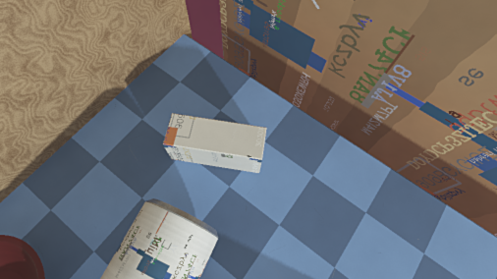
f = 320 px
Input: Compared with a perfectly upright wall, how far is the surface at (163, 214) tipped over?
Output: 77°.
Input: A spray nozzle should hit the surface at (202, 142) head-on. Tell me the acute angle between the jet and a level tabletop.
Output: 90°.
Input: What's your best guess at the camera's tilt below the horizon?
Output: 68°.
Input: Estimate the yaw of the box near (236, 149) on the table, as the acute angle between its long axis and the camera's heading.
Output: 86°.
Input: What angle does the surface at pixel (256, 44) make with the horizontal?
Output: 90°.
